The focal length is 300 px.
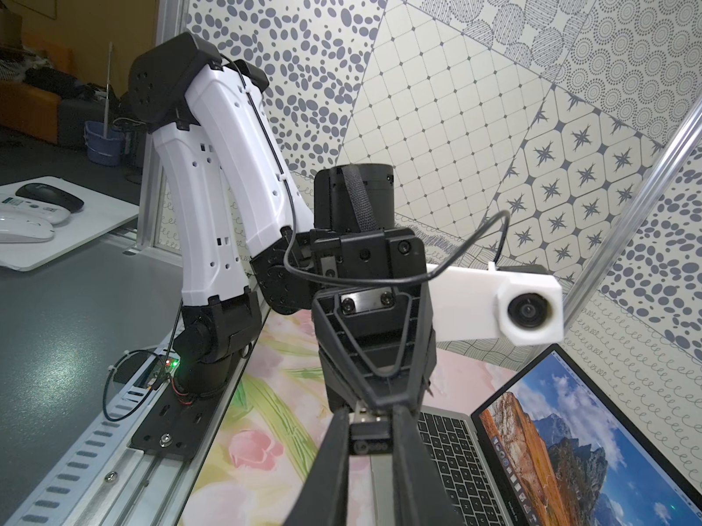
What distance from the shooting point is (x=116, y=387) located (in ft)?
1.329

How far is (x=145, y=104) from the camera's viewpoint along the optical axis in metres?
0.331

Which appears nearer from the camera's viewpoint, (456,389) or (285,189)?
(285,189)

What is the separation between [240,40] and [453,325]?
2.016ft

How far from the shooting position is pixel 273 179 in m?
0.299

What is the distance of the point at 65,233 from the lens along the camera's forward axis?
23.34 inches

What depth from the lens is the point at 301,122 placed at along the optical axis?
1.953ft

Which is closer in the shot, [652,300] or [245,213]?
[245,213]

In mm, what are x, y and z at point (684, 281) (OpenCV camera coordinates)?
(651, 33, 535)

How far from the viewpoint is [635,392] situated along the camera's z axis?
56.7cm

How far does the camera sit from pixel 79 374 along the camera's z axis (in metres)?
0.404

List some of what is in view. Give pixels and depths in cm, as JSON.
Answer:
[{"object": "wireless mouse receiver", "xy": [370, 440], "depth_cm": 9.2}]

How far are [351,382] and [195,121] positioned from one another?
34.8cm

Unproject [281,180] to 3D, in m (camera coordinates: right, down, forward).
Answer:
(-0.070, -0.080, 0.308)

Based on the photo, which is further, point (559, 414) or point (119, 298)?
point (119, 298)

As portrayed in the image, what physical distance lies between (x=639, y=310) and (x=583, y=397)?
1.139 feet

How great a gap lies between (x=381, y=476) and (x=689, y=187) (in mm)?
795

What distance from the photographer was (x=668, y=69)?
540mm
